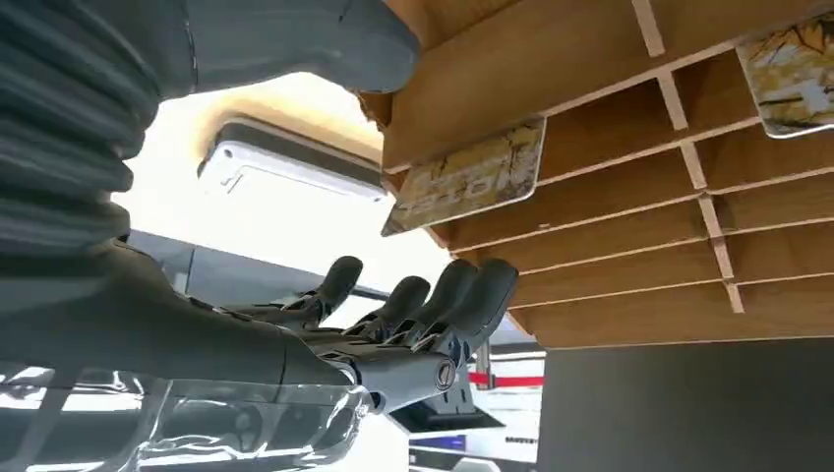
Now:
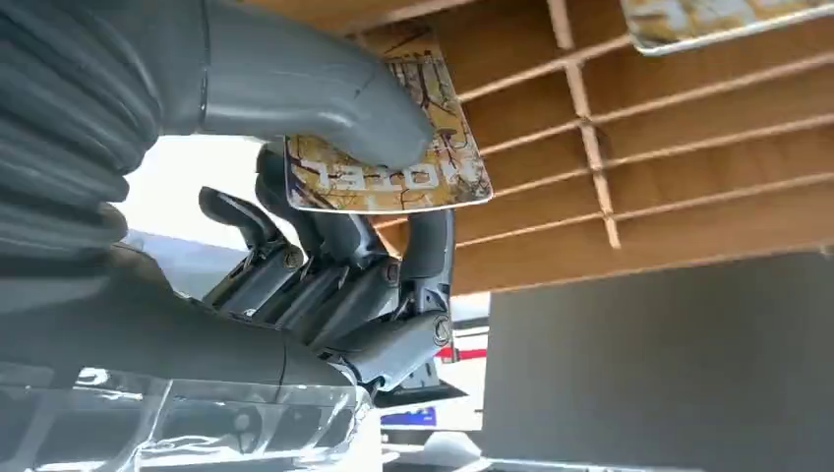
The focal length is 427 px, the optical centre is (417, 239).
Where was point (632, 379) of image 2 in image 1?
[714, 452]
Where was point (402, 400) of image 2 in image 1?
[435, 425]
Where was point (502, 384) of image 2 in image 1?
[560, 439]
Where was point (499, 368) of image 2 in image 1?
[557, 420]
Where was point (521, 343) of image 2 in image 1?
[583, 395]
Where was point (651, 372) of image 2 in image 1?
[737, 447]
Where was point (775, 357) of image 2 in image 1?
out of view
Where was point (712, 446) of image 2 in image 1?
out of view
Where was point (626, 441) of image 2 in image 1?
out of view
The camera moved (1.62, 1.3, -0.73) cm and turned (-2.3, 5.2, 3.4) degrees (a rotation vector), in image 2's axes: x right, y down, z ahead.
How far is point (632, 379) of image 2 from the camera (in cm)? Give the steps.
Match in image 1: (714, 452)
Lens distortion: small
Without the rotation = (714, 452) rotated by (2.3, -5.2, -3.4) degrees = (666, 404)
Disparity in x = 666 - 632 = 34 px
Pixels from centre = 666 - 417 = 249 px
Depth = (focal length × move right - pixels from centre × move ahead) / disparity = (427 × 1.62 - 249 × (-0.73)) / 34 = (691.74 - (-181.77)) / 34 = 873.51 / 34 = 25.7 cm
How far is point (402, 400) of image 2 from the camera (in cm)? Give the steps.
Match in image 1: (435, 425)
Lens distortion: small
Without the rotation = (435, 425) rotated by (2.3, -5.2, -3.4) degrees = (407, 405)
Disparity in x = 407 - 402 = 5 px, too small to triangulate
Depth by eye ≈ 143.3 cm
